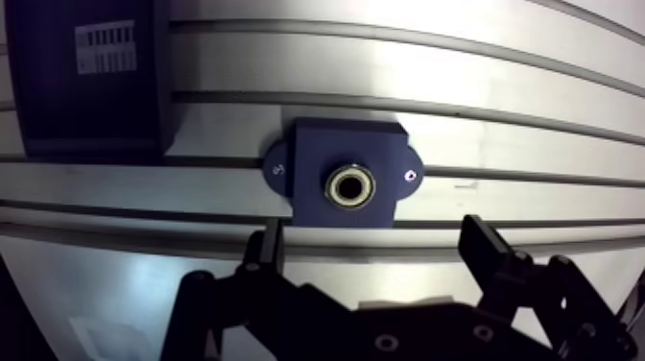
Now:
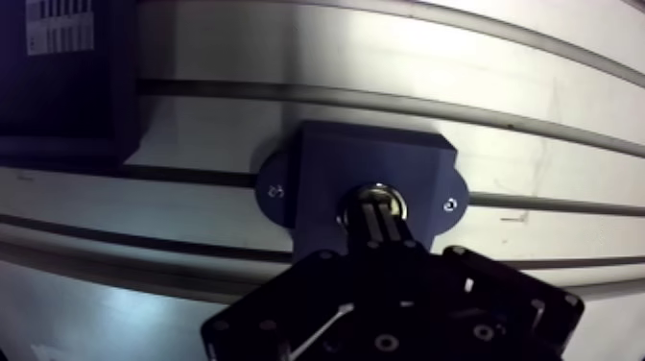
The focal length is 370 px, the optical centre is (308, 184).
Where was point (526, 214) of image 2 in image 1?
[476, 182]
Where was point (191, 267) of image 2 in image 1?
[213, 234]
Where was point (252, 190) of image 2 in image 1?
[260, 170]
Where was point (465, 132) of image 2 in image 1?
[419, 120]
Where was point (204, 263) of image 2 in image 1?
[224, 230]
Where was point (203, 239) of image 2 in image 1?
[223, 210]
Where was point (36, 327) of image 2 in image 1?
[75, 301]
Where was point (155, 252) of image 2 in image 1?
[184, 223]
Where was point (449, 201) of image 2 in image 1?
[409, 172]
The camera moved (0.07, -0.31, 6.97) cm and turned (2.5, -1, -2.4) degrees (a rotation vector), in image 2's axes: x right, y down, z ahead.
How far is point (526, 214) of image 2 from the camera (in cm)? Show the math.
Same point in image 1: (476, 182)
Lens distortion: too large to triangulate
Depth by eye ≈ 21.0 cm
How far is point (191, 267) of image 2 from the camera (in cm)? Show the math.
Same point in image 1: (213, 234)
Lens distortion: too large to triangulate
Depth by eye ≈ 22.9 cm
